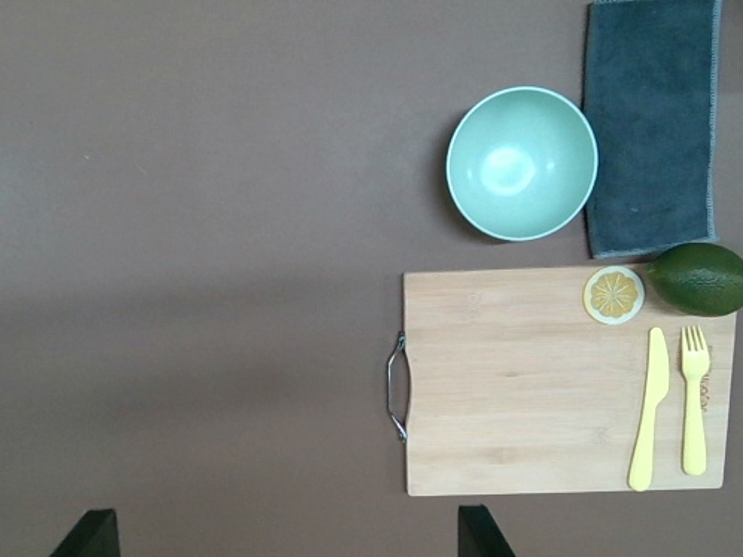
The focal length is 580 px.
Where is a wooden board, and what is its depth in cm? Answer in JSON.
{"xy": [527, 386], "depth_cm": 58.5}
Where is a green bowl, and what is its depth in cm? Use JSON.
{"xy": [521, 155], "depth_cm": 54.5}
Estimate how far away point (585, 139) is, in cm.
51.3
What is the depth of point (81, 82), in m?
0.553
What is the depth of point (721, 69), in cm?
53.5
